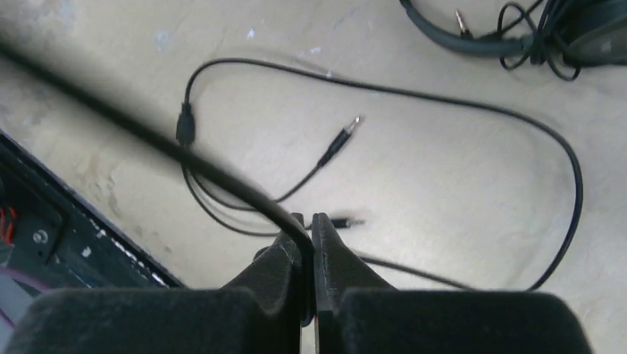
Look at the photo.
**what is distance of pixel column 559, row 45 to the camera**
8.1 inches

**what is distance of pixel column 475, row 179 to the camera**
10.6 inches

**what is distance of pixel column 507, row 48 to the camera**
8.9 inches

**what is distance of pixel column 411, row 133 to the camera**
10.9 inches

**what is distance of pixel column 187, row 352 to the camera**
1.2 inches

